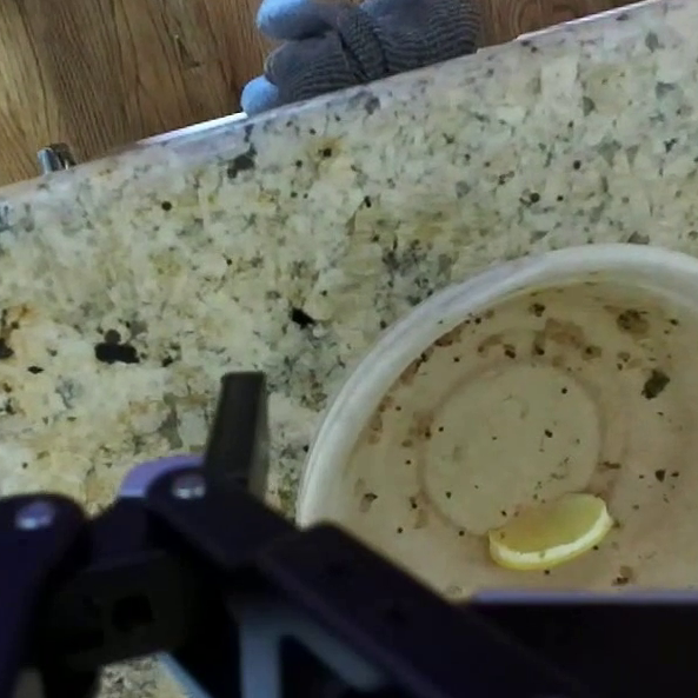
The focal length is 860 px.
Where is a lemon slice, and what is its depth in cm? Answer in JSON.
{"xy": [554, 532], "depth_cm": 38.0}
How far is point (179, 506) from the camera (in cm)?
11.0
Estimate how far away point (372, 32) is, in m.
0.452
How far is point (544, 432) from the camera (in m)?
0.380
